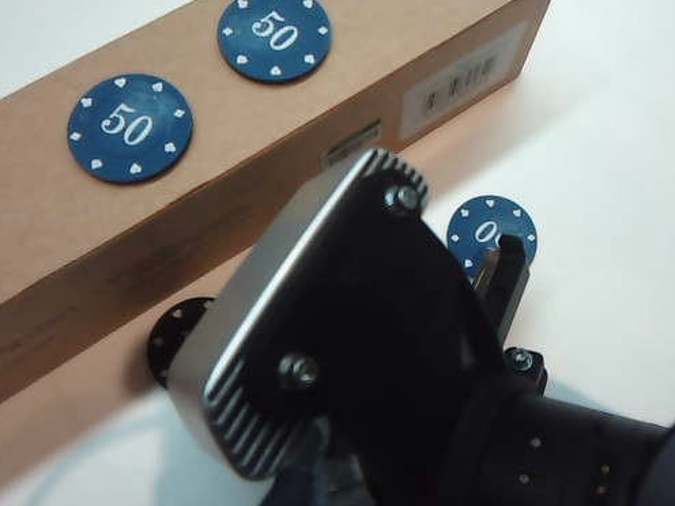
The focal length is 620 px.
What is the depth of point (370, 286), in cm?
12.3
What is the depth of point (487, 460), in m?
0.15
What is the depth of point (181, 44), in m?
0.21
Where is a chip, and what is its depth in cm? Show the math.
Location: (272, 30)
Edges: (222, 51), (327, 16)
Span in pixels = √((327 − 222)² + (51 − 16)²) = 111 px
Physical span ≈ 3.8 cm
Distance = focal length × physical span / span in pixels = 620 × 3.8 / 111 = 21.2 cm
